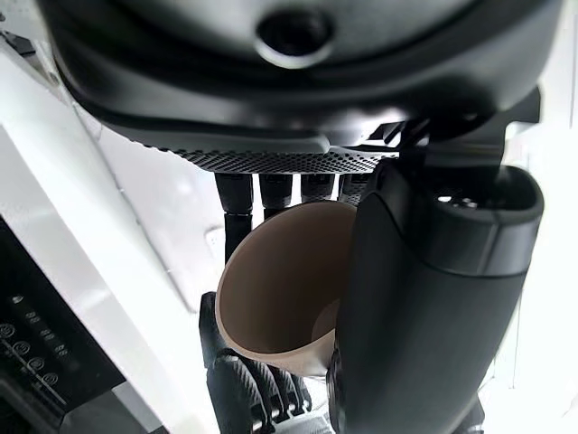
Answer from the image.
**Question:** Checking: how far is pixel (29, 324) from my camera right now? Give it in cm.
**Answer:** 30.5cm.

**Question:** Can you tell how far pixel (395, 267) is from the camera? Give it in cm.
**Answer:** 6.5cm.

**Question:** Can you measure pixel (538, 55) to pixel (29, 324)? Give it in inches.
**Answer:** 17.9in.

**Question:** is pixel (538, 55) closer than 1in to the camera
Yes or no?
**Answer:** No.

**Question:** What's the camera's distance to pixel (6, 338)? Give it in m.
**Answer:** 0.299m.

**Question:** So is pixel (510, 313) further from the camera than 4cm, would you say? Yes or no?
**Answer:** Yes.

